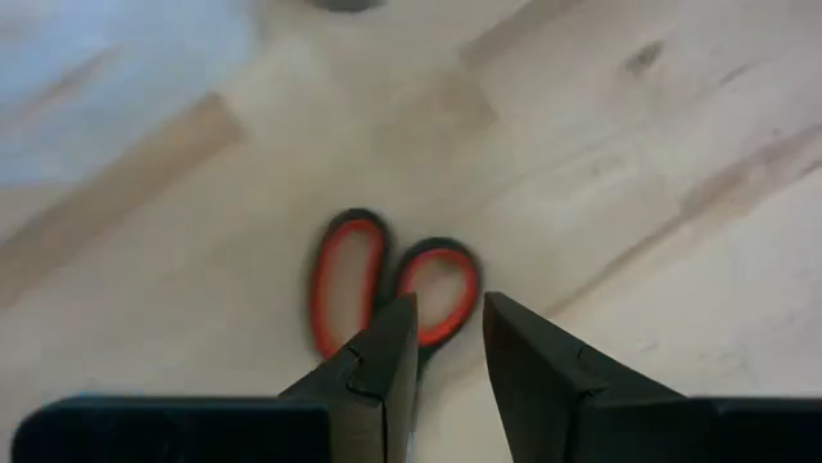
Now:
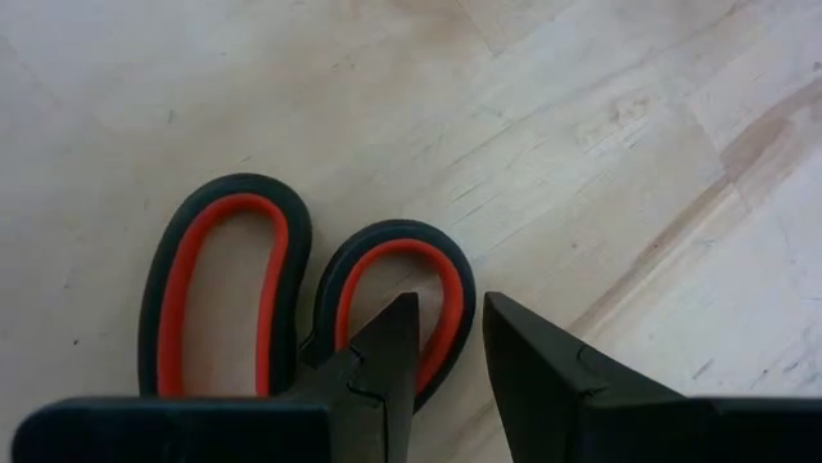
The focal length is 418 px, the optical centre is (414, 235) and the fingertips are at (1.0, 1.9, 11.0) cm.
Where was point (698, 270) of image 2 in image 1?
[652, 280]
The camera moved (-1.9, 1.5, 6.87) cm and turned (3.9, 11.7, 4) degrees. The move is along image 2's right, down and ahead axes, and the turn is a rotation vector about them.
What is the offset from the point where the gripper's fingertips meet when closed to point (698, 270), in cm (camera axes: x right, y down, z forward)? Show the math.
Same point in image 1: (652, 280)
Lens distortion: small
Without the rotation = (652, 280) rotated by (-3.9, -11.7, -4) degrees = (554, 291)
Disparity in x = 554 - 698 = -144 px
Pixels from centre = 554 - 414 = 140 px
Depth = (focal length · move right - pixels from centre · move ahead) / disparity = (418 · (-1.9) - 140 · 6.87) / (-144) = (-794.2 - 961.8) / (-144) = -1756 / (-144) = 12.2 cm
Right of the camera = (x - centre x) · depth / focal length = (698 - 414) · 12.2 / 418 = 8.3 cm
Down from the camera = (y - centre y) · depth / focal length = (270 - 235) · 12.2 / 418 = 1.0 cm
Offset = (right, down, depth) - fingertips = (8.3, 1.0, 12.2) - (1.0, 1.9, 11.0) = (7.3, -0.9, 1.2) cm
Between the fingers? no
